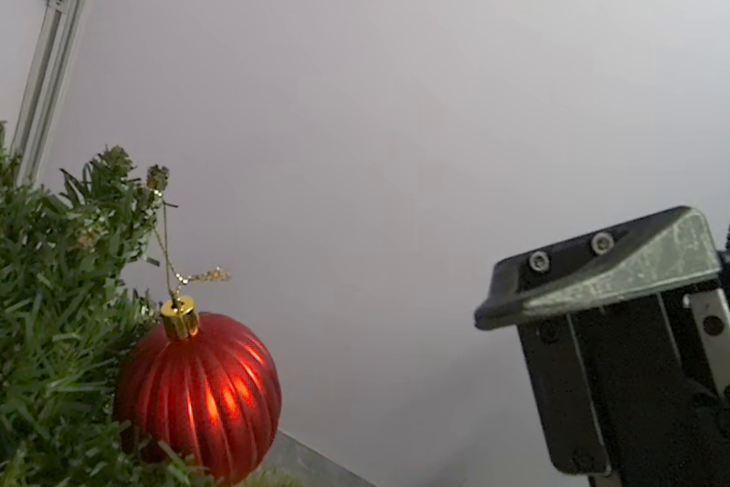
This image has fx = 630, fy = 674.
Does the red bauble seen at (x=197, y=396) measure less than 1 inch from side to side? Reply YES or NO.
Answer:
NO
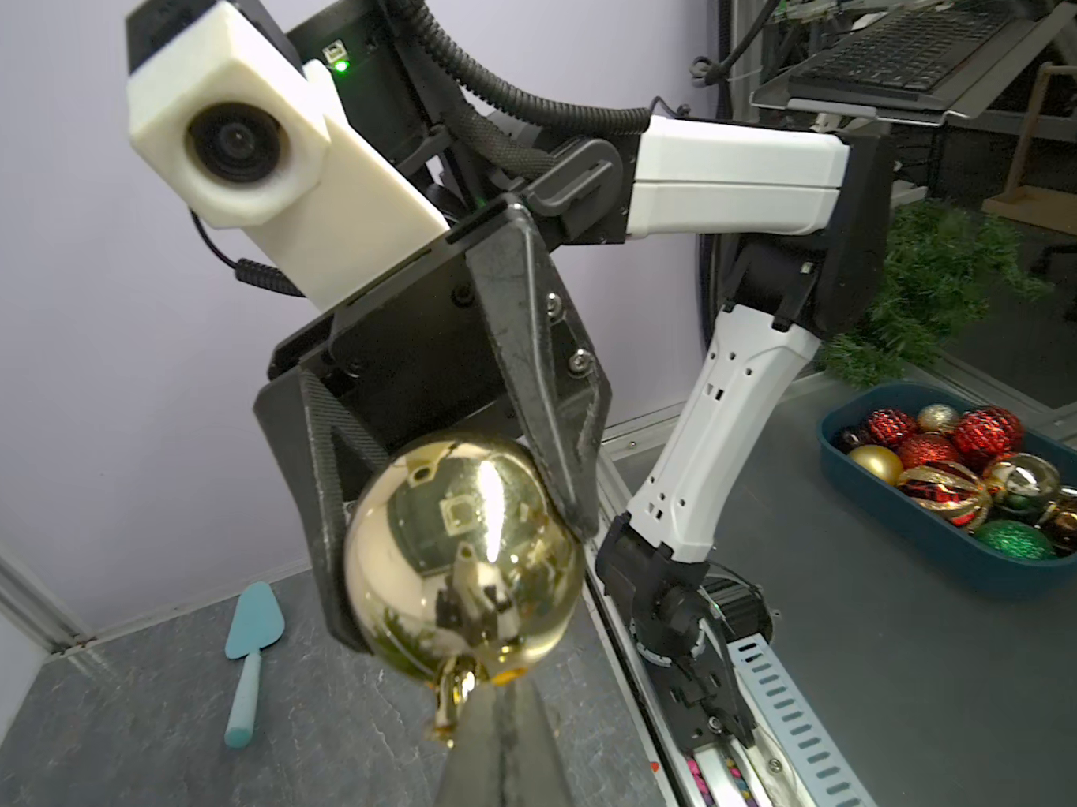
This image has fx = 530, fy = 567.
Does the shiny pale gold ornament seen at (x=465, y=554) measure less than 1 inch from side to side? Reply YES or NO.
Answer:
NO
